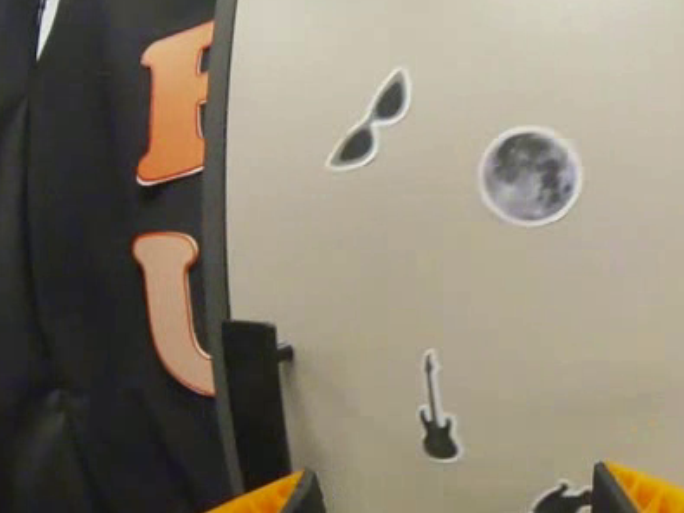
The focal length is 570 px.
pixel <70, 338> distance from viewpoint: 76.4 cm
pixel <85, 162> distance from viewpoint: 80.8 cm
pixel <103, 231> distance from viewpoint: 78.3 cm
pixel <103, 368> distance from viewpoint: 75.6 cm
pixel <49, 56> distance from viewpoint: 85.9 cm
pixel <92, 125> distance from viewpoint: 82.1 cm
